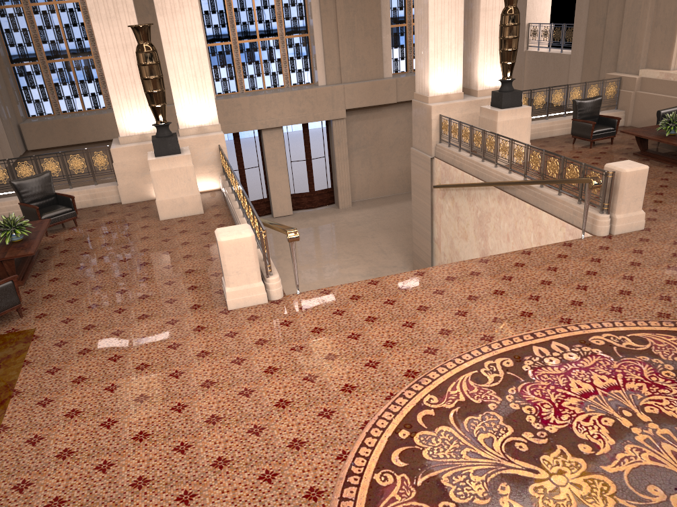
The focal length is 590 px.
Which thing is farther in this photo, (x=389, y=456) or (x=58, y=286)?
(x=58, y=286)

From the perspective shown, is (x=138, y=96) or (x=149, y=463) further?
(x=138, y=96)

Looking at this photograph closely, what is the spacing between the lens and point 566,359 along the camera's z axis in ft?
16.6

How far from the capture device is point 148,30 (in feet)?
29.4

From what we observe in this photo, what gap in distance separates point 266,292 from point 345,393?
6.59 ft

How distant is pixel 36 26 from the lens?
16086 millimetres

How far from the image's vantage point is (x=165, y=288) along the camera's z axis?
7.14 meters

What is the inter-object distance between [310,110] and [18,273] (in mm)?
11426

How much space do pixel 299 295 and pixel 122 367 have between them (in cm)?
206

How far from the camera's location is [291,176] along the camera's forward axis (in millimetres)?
18841

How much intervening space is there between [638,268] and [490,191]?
12.1ft

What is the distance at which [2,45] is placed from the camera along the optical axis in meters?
15.9

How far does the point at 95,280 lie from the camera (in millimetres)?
7548

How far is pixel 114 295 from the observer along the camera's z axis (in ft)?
23.1

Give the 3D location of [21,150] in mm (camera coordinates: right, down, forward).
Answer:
(-8203, -2626, 15735)

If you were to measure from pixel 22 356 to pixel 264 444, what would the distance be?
3053 millimetres

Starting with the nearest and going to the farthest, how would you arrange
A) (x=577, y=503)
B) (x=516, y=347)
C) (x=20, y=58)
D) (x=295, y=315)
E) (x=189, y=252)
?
(x=577, y=503) < (x=516, y=347) < (x=295, y=315) < (x=189, y=252) < (x=20, y=58)

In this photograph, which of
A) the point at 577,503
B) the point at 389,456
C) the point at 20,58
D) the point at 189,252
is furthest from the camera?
the point at 20,58

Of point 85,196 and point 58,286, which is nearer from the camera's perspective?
point 58,286

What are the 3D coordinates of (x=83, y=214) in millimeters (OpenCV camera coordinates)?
(-4365, -663, 10305)

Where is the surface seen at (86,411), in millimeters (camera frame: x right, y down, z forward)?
(-2132, 1330, 4897)

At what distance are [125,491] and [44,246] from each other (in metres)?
6.00

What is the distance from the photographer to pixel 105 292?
717 centimetres
